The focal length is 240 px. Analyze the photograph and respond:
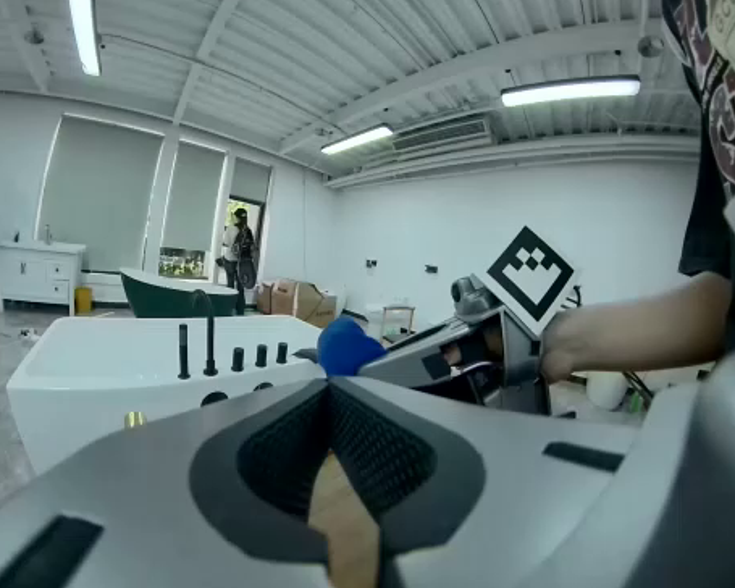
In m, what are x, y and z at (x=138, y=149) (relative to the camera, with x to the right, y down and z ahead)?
(-2.969, -1.845, 1.991)

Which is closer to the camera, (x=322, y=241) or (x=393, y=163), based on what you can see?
(x=393, y=163)

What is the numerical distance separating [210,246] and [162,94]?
7.313 feet

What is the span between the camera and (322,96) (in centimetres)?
217.4

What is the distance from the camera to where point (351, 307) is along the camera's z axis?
4465mm

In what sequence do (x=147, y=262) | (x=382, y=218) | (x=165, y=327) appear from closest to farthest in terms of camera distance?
(x=165, y=327) < (x=147, y=262) < (x=382, y=218)

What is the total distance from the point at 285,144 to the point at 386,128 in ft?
5.699

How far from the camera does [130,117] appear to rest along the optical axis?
1724 mm

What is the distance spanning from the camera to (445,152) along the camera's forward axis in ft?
9.456

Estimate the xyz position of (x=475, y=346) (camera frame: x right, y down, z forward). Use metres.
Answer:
(0.080, 0.040, 0.179)

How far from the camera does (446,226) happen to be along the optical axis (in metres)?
3.382

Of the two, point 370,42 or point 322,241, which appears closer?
point 370,42

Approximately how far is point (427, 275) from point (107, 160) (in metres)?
4.727

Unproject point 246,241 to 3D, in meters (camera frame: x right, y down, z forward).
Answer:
(-1.836, -0.779, 3.356)

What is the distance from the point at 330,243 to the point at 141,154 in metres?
3.517

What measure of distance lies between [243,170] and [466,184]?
3.379 metres

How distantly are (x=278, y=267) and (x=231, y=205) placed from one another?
1277 millimetres

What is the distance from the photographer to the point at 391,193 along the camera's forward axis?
152.20 inches

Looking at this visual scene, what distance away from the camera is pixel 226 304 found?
2.231 metres

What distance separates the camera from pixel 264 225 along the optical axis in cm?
358.8

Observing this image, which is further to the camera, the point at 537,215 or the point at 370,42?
the point at 537,215

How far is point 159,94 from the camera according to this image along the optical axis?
1662 millimetres

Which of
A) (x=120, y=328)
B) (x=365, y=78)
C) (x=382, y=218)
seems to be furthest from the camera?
(x=382, y=218)
